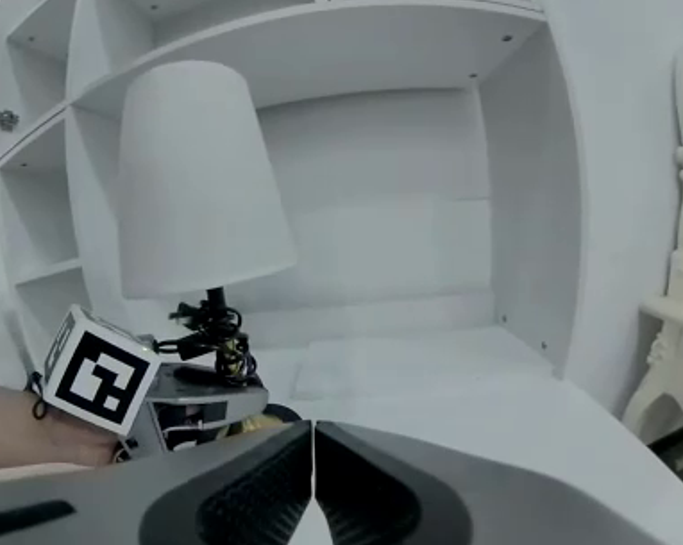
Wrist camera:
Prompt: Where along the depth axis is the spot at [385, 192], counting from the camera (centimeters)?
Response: It's roughly 45.0 cm from the lens.

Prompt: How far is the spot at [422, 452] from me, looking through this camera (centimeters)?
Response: Roughly 7.4 cm.

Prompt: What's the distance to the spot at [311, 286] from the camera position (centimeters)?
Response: Looks like 48.0 cm.

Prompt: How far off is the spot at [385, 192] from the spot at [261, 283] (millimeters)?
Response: It comes to 271 mm.

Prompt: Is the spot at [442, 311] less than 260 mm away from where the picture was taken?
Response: No.

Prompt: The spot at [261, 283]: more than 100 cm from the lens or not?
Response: No.

